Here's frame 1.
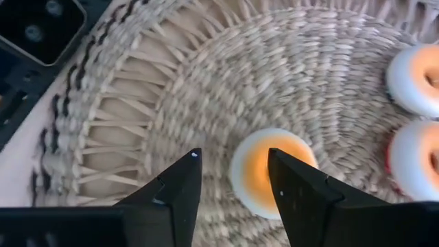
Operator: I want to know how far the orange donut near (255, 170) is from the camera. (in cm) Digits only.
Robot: 11.7
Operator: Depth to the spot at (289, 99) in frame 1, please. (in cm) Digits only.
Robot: 14.8
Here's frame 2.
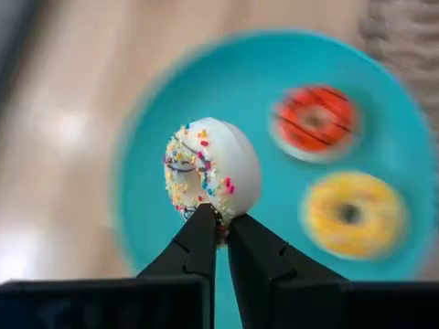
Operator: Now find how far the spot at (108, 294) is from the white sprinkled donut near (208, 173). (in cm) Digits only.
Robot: 7.0
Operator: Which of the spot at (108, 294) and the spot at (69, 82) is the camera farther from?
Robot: spot at (69, 82)
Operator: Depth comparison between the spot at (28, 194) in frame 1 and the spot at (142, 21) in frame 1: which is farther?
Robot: spot at (142, 21) in frame 1
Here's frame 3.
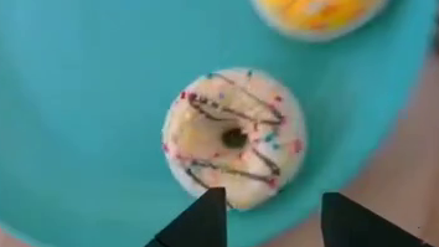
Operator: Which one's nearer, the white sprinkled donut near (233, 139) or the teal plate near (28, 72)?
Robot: white sprinkled donut
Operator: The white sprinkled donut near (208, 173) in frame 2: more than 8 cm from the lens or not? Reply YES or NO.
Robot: YES.
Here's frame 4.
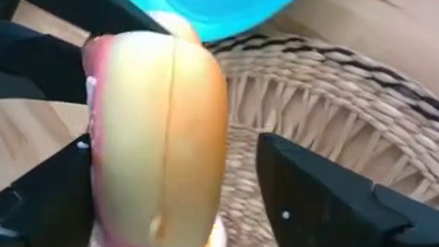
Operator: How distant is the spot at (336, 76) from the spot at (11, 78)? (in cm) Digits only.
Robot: 19.6
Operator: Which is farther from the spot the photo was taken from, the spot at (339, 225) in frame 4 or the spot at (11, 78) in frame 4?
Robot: spot at (11, 78) in frame 4
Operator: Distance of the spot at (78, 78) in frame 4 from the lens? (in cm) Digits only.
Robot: 11.2
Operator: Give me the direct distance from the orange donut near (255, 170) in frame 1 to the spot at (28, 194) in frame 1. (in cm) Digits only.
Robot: 12.8
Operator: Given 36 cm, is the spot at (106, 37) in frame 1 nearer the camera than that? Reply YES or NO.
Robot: YES.
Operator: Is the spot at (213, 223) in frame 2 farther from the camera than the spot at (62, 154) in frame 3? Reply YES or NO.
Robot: NO.
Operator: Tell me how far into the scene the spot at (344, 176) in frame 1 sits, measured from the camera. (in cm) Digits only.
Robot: 13.9
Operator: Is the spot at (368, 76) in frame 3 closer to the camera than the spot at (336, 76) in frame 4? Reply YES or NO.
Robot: YES.
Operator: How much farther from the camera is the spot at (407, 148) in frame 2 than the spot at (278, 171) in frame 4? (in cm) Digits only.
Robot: 7.8
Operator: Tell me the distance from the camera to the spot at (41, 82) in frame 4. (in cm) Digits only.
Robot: 10.9
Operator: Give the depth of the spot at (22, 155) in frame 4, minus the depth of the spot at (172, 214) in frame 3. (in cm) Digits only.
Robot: 28.8
